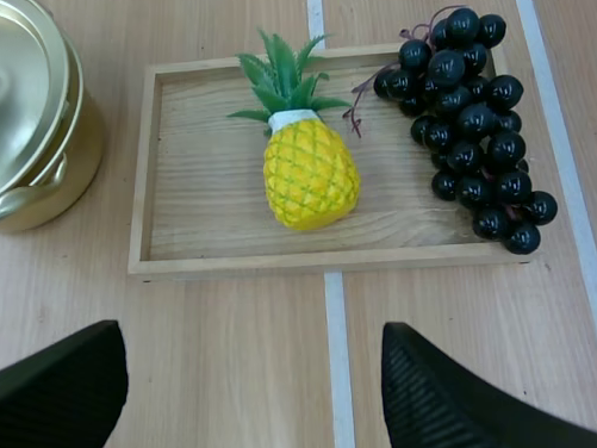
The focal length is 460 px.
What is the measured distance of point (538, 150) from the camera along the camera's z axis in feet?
1.045

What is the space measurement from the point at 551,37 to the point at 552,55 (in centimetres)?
1.6

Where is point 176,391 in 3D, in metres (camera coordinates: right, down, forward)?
(-0.079, 0.108, 0.301)

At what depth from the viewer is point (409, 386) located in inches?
3.68

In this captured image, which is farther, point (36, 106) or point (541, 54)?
point (541, 54)

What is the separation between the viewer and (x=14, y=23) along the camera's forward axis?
312mm

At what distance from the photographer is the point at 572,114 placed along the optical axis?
1.060 feet

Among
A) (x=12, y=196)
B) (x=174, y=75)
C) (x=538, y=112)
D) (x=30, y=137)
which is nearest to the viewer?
(x=12, y=196)

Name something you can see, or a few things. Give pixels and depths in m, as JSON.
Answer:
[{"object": "grapes", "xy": [471, 128], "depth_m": 0.268}, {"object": "tray", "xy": [207, 224], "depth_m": 0.322}, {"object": "yellow toy pineapple", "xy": [308, 169], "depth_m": 0.263}]

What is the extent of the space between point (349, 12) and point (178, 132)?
0.556 ft

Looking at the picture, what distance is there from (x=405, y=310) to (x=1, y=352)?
279 millimetres

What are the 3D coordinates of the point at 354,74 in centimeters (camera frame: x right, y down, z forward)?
(4.2, -11.2, 34.2)

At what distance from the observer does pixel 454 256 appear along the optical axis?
0.922 ft

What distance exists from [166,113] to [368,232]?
0.587 ft

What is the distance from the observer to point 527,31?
34.7cm

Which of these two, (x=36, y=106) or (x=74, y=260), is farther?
(x=74, y=260)

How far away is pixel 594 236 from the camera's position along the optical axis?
11.71 inches

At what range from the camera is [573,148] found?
31.6 centimetres
